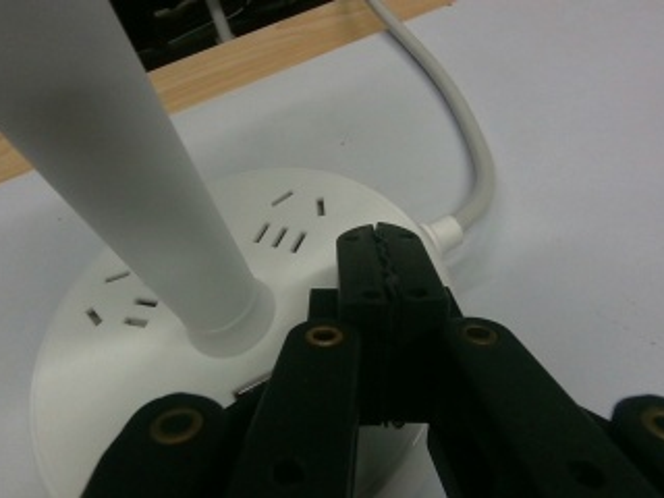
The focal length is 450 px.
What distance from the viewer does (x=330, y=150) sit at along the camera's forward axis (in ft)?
0.654

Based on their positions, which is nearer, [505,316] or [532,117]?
[505,316]

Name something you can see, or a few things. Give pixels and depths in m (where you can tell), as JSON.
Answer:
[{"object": "white cable", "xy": [474, 156]}, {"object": "tapered stem", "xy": [100, 133], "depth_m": 0.066}]

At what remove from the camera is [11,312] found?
0.583 ft

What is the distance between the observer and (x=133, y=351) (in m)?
0.120

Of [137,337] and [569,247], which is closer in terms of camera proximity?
[137,337]

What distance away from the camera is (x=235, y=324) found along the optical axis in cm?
11.0

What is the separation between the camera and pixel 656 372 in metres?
0.122

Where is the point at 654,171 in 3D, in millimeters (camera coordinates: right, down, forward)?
(117, -28, 162)

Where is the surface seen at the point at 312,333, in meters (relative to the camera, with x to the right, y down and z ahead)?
(-0.003, 0.014, 0.073)

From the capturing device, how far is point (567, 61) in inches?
8.17

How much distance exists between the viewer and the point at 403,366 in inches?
3.06

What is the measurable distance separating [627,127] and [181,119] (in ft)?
0.671

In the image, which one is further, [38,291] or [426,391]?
[38,291]

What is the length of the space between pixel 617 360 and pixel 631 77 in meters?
0.134

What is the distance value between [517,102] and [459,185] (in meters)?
0.056

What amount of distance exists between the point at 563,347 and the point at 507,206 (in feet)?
0.183

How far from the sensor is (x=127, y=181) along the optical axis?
0.238ft
